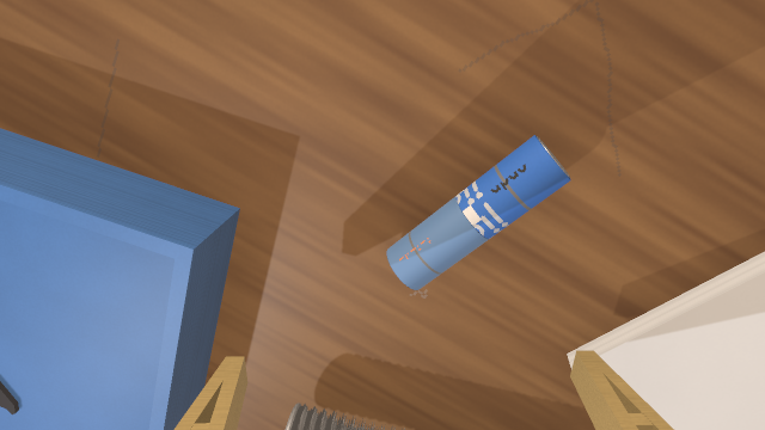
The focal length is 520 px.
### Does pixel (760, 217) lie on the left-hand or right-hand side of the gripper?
Right.

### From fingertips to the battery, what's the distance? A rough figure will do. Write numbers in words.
Four centimetres.

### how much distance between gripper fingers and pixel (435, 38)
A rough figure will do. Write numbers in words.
Eight centimetres.

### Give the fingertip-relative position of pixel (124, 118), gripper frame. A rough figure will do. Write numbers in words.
Left: eight centimetres / up: five centimetres / forward: five centimetres.

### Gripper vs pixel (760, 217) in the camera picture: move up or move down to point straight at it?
Up.

